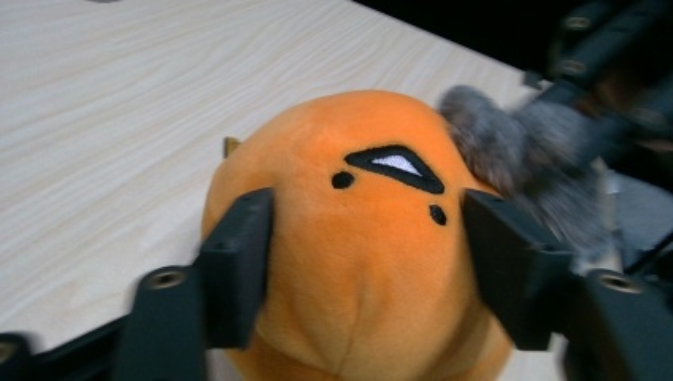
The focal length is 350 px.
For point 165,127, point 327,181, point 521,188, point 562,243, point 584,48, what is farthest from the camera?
point 165,127

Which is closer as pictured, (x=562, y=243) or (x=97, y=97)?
(x=562, y=243)

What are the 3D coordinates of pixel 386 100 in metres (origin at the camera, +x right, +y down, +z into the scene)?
(0.018, -0.032, 0.123)

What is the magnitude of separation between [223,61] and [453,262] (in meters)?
0.287

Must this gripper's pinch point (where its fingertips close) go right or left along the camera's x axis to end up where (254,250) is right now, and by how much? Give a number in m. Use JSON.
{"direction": "left", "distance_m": 0.028}

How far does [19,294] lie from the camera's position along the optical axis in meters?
0.147

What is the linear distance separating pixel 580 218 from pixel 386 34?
1.163ft

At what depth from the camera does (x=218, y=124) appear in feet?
0.808

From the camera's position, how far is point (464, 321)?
8.6 cm

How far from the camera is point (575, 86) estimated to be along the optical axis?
0.148 m

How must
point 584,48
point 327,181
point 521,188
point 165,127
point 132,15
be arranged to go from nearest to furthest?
point 327,181, point 521,188, point 584,48, point 165,127, point 132,15

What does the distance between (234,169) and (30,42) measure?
279 millimetres

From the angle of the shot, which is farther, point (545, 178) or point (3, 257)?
point (3, 257)

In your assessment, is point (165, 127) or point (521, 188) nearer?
point (521, 188)

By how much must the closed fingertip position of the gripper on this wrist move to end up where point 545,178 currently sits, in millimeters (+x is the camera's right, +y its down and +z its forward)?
(69, -12, 15)

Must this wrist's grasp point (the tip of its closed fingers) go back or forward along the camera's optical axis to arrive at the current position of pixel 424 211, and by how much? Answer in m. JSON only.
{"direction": "back", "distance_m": 0.024}

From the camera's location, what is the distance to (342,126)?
104 millimetres

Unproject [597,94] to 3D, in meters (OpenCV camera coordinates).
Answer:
(0.122, -0.045, 0.160)

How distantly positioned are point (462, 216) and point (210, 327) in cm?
7.0

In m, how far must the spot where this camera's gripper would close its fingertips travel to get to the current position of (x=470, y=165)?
0.039

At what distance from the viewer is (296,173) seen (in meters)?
0.095

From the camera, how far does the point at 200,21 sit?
0.348 metres

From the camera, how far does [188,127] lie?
0.238m

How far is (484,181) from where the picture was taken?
0.399 ft

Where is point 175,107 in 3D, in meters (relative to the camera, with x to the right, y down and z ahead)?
(-0.118, -0.061, 0.250)

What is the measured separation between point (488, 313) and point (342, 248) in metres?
0.043

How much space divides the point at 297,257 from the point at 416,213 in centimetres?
3.2
